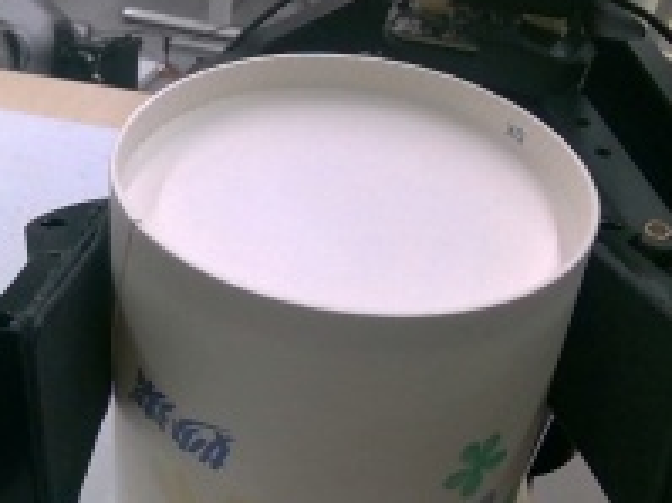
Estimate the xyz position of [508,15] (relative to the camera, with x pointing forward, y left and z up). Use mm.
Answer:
(176, -40, 55)

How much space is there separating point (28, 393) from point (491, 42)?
0.458 ft

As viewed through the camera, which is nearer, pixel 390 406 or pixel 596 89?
pixel 390 406

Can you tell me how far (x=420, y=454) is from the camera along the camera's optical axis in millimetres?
80

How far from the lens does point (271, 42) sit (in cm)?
18.7

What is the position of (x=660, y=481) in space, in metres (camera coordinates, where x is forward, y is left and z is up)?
(0.081, -0.034, -0.024)

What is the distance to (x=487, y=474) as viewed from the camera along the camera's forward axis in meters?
0.090

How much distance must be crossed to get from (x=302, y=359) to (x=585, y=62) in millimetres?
133

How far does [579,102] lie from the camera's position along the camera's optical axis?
0.175 meters

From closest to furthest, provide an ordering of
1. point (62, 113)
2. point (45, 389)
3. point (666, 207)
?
1. point (45, 389)
2. point (666, 207)
3. point (62, 113)

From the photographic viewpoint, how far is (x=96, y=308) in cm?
8.5

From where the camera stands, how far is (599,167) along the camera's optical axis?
16.3cm

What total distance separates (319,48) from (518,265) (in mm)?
125

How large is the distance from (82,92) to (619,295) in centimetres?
52.8

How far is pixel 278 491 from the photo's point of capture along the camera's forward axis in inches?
3.15

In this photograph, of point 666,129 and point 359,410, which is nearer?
point 359,410

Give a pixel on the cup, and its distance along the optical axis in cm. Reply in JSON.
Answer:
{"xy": [346, 349], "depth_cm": 7.0}

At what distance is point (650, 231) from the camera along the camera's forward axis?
5.98 inches
